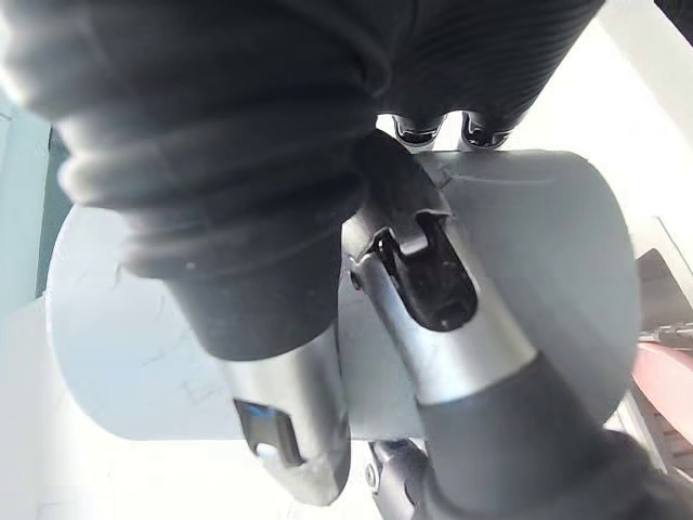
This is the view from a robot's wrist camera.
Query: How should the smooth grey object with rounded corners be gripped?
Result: Firmly but gently, by opposite edges
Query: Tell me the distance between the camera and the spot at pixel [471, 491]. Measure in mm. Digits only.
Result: 65
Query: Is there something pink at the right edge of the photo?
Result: Yes, there is
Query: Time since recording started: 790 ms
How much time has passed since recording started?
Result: 790 ms
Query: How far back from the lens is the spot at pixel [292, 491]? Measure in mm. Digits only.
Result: 79
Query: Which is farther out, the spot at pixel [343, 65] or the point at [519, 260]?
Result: point at [519, 260]
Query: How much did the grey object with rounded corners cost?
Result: The photo doesn't show its price, so I can't tell.
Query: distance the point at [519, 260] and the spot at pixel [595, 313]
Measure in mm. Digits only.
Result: 24
